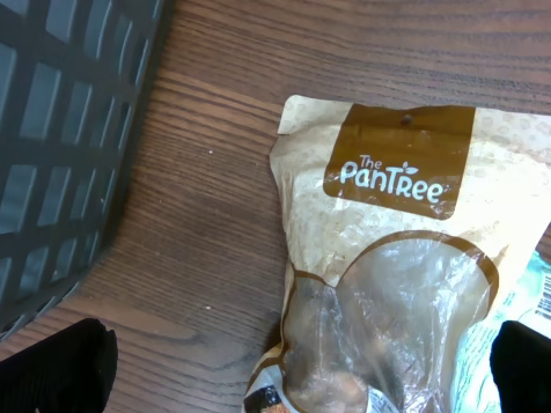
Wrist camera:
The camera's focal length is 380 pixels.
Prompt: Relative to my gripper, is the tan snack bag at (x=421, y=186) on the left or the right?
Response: Right, that's it.

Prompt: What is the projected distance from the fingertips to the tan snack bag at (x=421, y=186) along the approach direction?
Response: Approx. 10.9 cm.

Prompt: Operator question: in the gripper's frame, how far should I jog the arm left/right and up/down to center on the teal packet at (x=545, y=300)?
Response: Move the gripper 14.8 cm right and 7.0 cm down.

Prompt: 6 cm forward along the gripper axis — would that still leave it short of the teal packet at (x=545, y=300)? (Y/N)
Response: Y

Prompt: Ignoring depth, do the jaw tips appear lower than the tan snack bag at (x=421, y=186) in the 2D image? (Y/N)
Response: Y.

